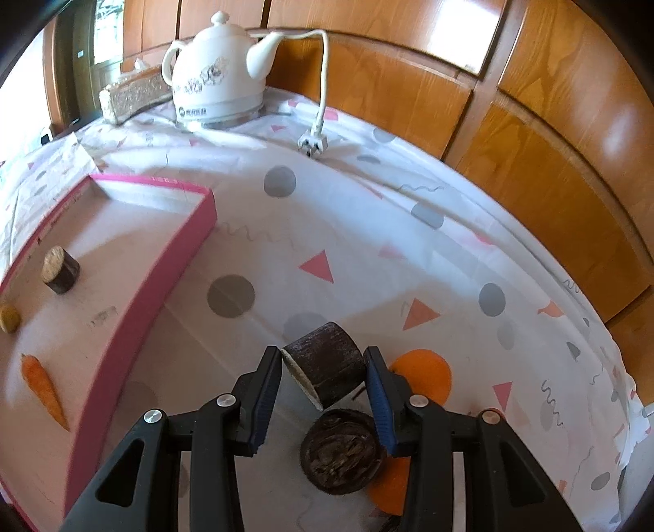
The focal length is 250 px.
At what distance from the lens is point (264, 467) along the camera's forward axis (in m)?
0.10

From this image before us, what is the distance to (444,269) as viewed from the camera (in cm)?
19.9

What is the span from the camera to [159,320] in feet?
0.44

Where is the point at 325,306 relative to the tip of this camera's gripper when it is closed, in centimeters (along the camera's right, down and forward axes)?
(0.2, -2.2, 3.5)

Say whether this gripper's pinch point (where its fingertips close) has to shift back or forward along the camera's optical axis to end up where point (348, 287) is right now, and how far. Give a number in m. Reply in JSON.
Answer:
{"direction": "forward", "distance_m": 0.047}

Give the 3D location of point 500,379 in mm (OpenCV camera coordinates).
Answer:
(148, 78, 157)

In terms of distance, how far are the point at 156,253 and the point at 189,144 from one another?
16.5cm

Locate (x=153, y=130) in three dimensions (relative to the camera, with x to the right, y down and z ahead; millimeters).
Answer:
(-265, -244, 273)

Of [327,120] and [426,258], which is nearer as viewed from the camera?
[426,258]

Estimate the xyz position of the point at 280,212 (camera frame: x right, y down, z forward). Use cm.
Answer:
(-3.4, -6.0, 20.1)

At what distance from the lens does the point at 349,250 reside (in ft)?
0.64

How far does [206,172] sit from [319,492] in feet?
0.91

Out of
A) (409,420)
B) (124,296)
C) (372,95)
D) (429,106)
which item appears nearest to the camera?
(409,420)

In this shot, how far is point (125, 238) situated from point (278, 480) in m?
0.21

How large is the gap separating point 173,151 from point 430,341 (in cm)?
31.5

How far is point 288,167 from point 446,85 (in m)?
0.23

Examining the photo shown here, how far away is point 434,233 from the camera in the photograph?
20.1 cm

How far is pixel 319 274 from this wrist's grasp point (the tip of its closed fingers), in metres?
0.07

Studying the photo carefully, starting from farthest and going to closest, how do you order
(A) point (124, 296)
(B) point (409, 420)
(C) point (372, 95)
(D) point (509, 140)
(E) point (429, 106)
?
(C) point (372, 95) → (E) point (429, 106) → (D) point (509, 140) → (A) point (124, 296) → (B) point (409, 420)

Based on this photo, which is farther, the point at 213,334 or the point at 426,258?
the point at 426,258

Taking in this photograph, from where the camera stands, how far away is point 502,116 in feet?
0.62

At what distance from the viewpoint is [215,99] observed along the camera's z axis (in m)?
0.25

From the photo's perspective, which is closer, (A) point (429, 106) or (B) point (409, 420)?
(B) point (409, 420)

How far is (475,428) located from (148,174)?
33.6 cm

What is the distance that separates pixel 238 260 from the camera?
0.17 metres

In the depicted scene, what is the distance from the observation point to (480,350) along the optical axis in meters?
0.17

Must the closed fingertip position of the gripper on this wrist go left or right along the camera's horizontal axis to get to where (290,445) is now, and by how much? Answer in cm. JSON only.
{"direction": "left", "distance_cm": 1.8}
